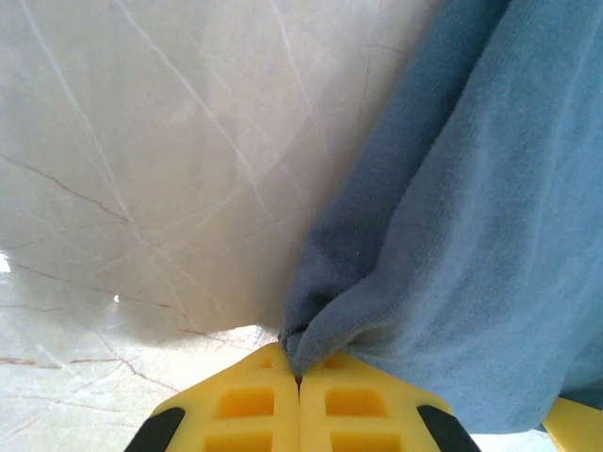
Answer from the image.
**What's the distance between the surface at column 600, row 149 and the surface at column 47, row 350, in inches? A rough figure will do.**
Measured in 3D, the distance from the surface at column 600, row 149 to the surface at column 47, row 350 is 6 in.

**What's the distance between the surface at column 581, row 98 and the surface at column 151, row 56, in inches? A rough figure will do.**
Measured in 3D, the distance from the surface at column 581, row 98 to the surface at column 151, row 56 is 4 in.

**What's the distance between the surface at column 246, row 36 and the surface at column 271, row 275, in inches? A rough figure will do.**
Measured in 3D, the distance from the surface at column 246, row 36 to the surface at column 271, row 275 is 2 in.

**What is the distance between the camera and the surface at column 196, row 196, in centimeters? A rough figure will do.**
The surface at column 196, row 196 lies at roughly 8 cm from the camera.

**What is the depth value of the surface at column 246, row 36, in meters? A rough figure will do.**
In camera coordinates, the surface at column 246, row 36 has a depth of 0.07 m.

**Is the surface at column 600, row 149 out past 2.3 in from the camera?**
yes

